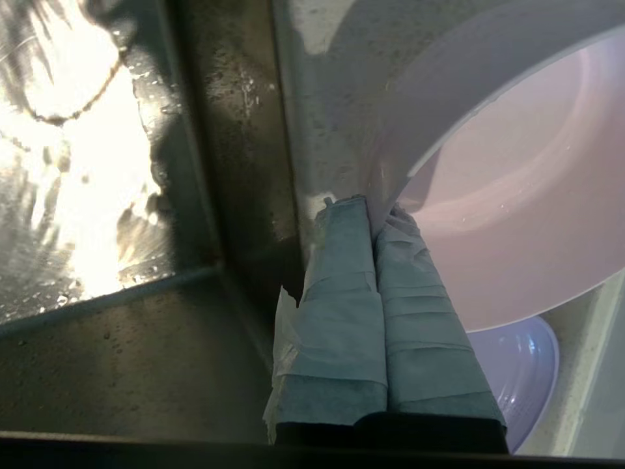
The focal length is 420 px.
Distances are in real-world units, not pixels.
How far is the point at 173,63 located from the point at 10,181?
0.158 meters

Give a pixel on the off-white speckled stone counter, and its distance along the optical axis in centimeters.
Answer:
[325,98], 17.2 centimeters

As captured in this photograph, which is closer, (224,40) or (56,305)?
(224,40)

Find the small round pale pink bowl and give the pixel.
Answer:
(553, 189)

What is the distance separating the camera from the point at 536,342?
0.278 metres

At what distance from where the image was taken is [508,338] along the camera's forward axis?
28.5 cm

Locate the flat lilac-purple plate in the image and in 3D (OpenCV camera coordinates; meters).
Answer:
(523, 372), at (0.149, 0.098, 0.291)

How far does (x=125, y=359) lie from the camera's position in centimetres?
34.5

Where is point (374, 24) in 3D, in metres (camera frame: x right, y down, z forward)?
(0.025, -0.085, 0.169)

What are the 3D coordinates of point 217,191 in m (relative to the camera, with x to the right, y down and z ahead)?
(-0.083, -0.038, 0.367)

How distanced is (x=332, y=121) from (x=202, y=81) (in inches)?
6.24

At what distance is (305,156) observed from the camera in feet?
0.590

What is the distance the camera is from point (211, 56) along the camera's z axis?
0.833 ft

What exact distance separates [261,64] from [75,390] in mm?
293

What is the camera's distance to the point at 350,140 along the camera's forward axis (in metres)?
0.183

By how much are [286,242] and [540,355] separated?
19.6 centimetres

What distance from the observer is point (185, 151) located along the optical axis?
37.0 centimetres

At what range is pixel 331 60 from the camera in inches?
6.56

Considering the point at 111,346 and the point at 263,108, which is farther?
the point at 111,346

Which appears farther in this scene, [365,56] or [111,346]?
[111,346]
